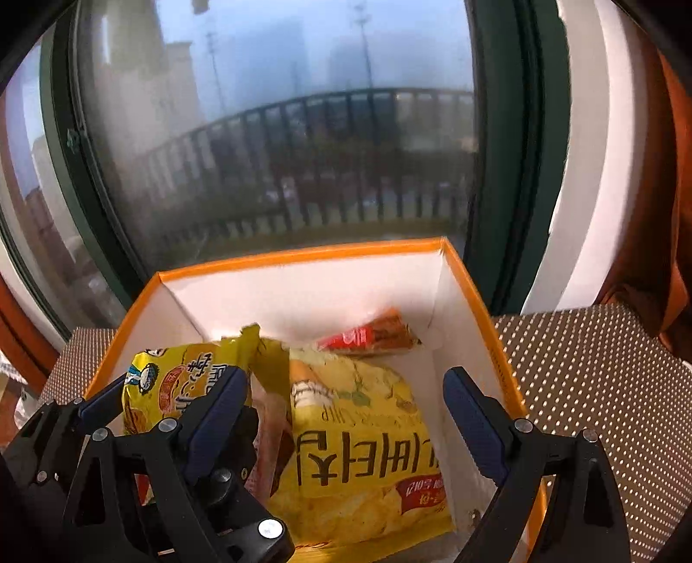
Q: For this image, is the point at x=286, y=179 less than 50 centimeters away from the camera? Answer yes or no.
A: yes
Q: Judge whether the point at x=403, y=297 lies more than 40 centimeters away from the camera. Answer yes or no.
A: no
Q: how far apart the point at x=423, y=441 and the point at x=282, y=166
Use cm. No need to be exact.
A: 39 centimeters
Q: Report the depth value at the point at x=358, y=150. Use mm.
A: 347 millimeters
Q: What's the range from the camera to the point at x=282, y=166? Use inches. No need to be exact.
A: 14 inches
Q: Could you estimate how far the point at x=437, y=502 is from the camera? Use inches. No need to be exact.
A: 5 inches
